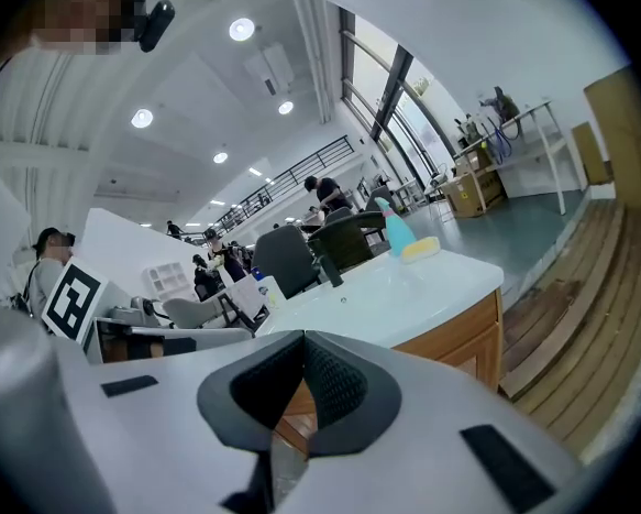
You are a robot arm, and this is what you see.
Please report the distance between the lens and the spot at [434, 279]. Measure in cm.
Around 30.0cm.
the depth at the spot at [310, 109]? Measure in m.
The camera is 4.866m from the spot at [310, 109].
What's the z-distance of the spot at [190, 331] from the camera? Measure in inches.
4.4in.
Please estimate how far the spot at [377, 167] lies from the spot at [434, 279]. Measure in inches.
Estimated: 225.8in.
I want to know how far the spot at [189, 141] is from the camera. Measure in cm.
Looks like 356.1cm.
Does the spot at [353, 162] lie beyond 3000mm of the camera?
yes
